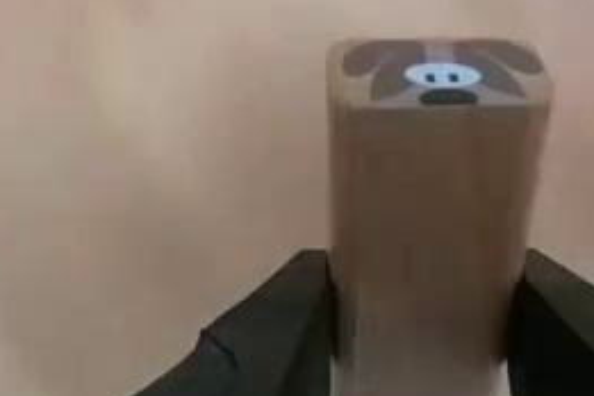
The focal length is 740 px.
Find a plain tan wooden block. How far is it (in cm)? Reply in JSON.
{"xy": [438, 101], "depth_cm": 7.6}
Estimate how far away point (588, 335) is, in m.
0.07
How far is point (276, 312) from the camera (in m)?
0.08
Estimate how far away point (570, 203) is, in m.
0.14
